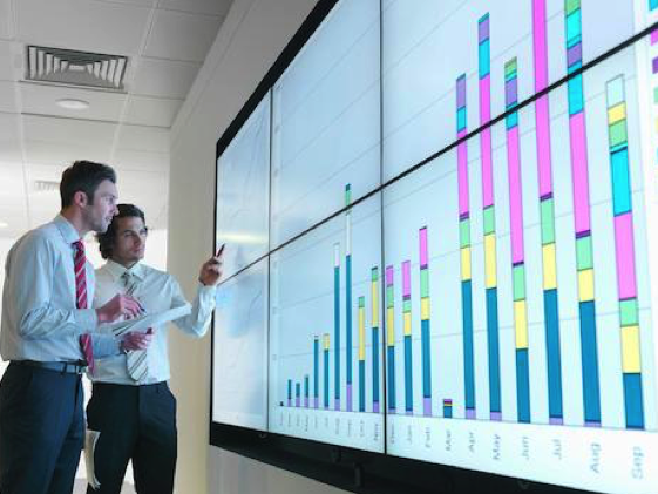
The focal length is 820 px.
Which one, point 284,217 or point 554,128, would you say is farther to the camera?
point 284,217

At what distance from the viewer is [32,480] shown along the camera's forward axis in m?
2.22

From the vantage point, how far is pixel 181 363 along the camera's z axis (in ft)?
13.1

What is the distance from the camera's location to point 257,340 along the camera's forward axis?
2.51m

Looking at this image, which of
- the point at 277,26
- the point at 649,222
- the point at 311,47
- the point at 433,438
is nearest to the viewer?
the point at 649,222

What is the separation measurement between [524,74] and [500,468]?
0.57 m

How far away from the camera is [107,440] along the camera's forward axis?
269 cm

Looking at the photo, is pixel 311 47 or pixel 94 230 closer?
pixel 311 47

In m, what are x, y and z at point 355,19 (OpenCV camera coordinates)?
(0.06, -0.51, 1.85)

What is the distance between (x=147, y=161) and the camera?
218 inches

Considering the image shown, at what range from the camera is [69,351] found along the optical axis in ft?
7.83

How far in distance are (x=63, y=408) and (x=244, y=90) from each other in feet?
4.31

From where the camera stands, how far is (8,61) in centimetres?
389

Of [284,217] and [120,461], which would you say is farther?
[120,461]

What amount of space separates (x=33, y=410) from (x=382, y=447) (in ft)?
3.73

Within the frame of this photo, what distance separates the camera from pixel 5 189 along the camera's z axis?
6243 mm

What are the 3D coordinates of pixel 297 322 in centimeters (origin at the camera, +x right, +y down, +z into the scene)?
(-8, 20, 215)

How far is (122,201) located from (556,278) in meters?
5.85

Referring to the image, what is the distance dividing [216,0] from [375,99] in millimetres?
1780

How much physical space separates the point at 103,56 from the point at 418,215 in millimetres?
2800

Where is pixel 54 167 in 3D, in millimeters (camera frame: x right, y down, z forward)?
(-1877, -545, 5649)

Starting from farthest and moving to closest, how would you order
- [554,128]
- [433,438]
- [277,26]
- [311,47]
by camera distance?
[277,26] > [311,47] > [433,438] > [554,128]

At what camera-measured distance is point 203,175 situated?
3751mm
